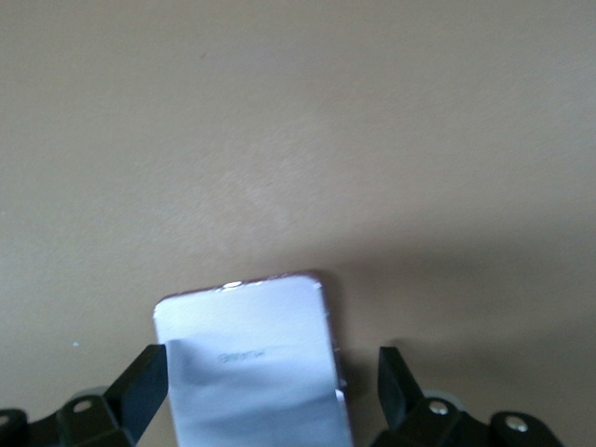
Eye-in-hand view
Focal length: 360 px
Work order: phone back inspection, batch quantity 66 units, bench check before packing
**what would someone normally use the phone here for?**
It's used for making calls, sending messages and running apps.

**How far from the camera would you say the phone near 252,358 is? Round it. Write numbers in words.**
Fifteen centimetres.

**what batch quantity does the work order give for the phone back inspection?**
The batch quantity is 66 units.

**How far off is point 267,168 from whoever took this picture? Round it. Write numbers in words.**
Seventeen centimetres.

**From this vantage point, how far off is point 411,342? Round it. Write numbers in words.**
Sixteen centimetres.

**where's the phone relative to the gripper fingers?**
The phone is between the two gripper fingers, closer to the left one.

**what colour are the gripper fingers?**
Black

